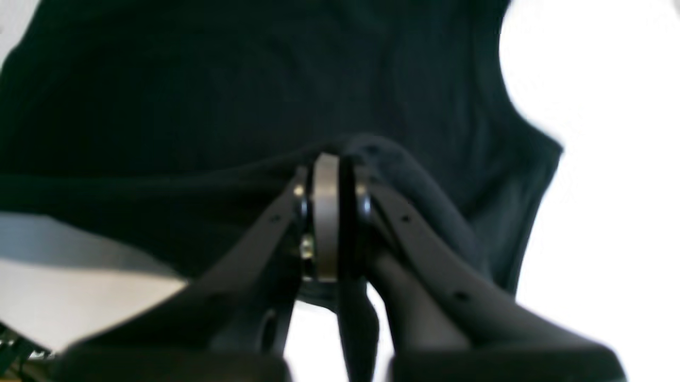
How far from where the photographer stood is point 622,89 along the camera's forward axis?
0.820 feet

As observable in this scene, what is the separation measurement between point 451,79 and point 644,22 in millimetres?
181

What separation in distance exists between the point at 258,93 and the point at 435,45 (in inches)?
7.32

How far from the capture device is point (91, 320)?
269mm

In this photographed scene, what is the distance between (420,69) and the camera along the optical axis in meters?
0.282

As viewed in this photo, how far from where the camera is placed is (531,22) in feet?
0.923

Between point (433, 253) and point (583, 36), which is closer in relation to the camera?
point (433, 253)

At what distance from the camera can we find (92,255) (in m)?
0.281

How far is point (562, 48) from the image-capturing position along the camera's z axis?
0.268 m

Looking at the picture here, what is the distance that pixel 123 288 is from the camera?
27.1 centimetres

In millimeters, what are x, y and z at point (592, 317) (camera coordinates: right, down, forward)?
(180, 90, 206)

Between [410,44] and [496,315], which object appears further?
[410,44]

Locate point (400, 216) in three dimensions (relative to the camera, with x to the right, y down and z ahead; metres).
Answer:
(0.017, 0.007, 0.083)

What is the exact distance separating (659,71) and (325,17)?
0.317 m

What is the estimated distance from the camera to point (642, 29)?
0.848 feet

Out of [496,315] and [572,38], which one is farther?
[572,38]

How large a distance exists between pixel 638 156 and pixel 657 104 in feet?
0.174
